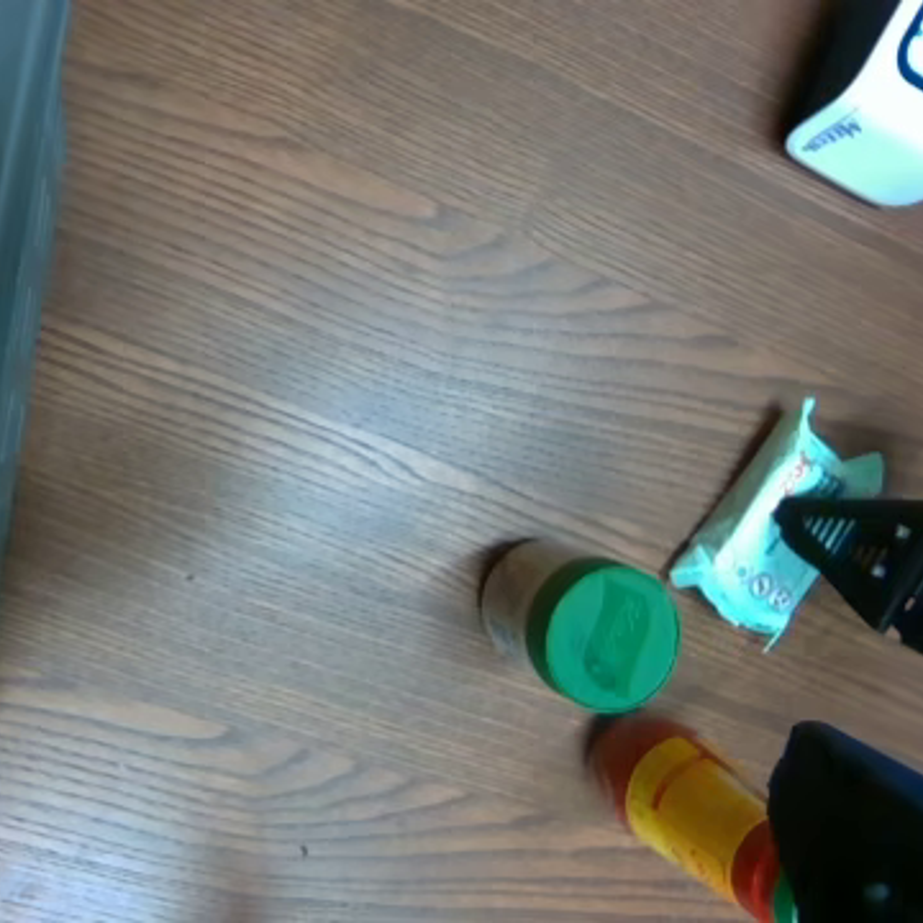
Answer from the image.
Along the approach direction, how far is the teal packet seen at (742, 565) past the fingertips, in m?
~0.304 metres.

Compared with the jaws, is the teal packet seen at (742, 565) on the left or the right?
Right.

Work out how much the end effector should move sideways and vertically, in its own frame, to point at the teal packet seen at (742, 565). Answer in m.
0.198 metres to the right, 0.172 metres down.

